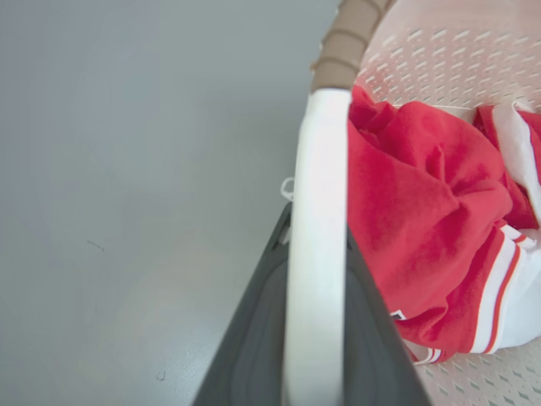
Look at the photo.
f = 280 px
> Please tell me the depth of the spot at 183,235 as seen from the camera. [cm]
36.0 centimetres.
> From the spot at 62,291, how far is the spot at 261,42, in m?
0.398 metres.
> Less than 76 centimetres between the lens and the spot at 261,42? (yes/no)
Yes.
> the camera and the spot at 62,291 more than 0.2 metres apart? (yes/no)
Yes.
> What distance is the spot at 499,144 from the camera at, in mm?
179 millimetres.
